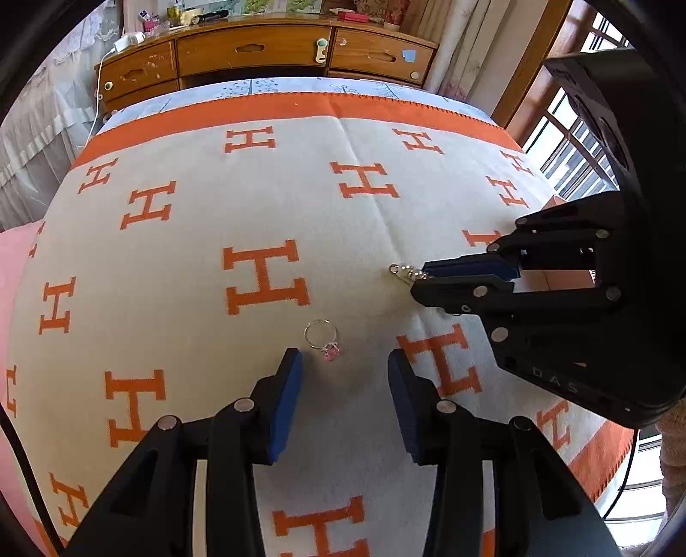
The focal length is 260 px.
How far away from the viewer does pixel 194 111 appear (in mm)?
221

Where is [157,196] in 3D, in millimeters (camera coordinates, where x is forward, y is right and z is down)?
(159, -143, -74)

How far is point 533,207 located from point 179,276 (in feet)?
1.138

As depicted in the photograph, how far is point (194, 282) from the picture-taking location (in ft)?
0.445

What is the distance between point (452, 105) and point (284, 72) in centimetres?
59.7

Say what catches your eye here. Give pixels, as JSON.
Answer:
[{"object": "pink-stoned ring", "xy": [322, 338]}]

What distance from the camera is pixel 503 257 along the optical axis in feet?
0.379

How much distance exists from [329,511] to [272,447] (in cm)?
6.9

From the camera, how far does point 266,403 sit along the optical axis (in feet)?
0.268

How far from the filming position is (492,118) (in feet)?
1.965

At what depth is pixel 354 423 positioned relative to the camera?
0.117m

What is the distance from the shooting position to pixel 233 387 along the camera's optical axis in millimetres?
115

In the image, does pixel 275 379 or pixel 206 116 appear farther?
pixel 206 116

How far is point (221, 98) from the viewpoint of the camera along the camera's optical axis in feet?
0.775

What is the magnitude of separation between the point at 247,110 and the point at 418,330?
27.8 centimetres

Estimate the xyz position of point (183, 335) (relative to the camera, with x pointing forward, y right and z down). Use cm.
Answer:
(12.1, -8.4, 2.4)

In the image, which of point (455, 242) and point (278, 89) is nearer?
point (455, 242)

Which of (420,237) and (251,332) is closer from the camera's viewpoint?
(251,332)
